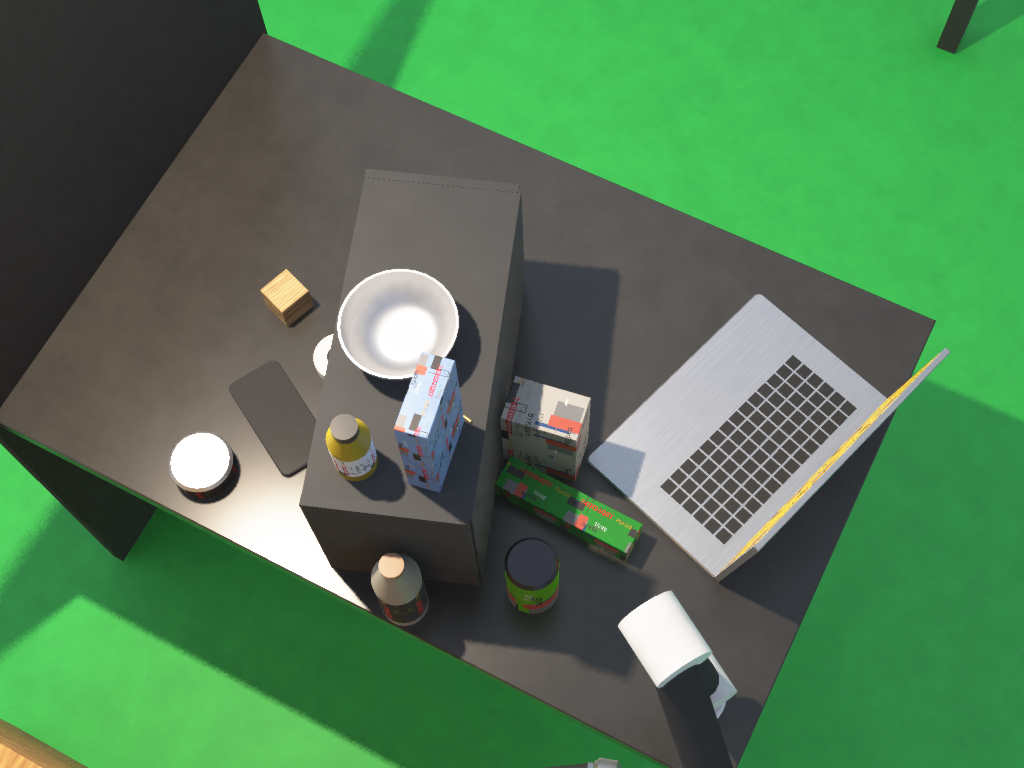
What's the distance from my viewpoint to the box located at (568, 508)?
6.0 feet.
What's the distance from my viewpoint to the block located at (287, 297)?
6.4 feet.
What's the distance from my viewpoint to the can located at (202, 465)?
6.1 feet.
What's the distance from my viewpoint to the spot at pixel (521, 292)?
6.4 feet.
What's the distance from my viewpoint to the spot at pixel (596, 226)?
6.6 feet.
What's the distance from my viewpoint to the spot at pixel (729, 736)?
5.7 feet.
